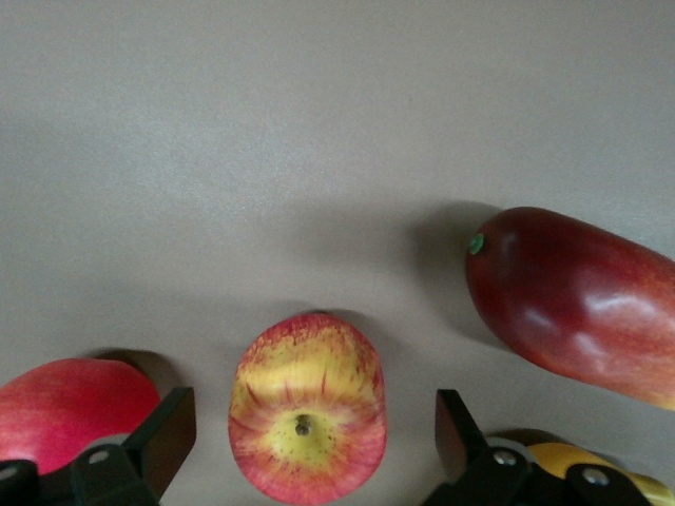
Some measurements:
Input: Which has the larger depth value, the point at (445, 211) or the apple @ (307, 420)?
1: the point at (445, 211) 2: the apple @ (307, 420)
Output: 1
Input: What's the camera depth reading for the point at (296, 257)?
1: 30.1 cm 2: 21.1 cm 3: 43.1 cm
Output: 2
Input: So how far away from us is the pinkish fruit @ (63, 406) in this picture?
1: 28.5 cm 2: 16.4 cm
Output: 2
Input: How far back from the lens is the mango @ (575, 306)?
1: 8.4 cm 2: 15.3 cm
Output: 2
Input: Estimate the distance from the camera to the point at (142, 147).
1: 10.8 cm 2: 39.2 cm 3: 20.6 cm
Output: 3
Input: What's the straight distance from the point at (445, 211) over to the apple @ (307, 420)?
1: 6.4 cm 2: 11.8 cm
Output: 2
